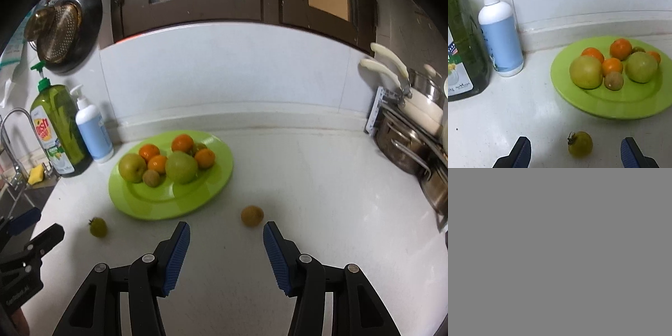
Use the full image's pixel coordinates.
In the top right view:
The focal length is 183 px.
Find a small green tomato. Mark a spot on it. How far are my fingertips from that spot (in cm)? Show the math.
Where the fingertips would meet: pixel (575, 141), depth: about 13.1 cm
Small green tomato: pixel (580, 144), depth: about 19.2 cm
Ahead = object depth - fingertip depth = 19.2 - 13.1 = 6.1 cm
Right of the fingertips: about 0.5 cm
Down from the fingertips: about 2.0 cm
Distance = sqrt(ahead^2 + right^2 + down^2) = sqrt(6.1^2 + 0.5^2 + 2.0^2) = 6.4 cm
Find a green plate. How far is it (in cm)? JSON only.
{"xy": [667, 96], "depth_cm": 24.5}
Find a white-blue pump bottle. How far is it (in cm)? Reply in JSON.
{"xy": [500, 34], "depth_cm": 26.4}
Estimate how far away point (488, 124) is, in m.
0.25
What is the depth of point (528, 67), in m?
0.35
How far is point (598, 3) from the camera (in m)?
0.36
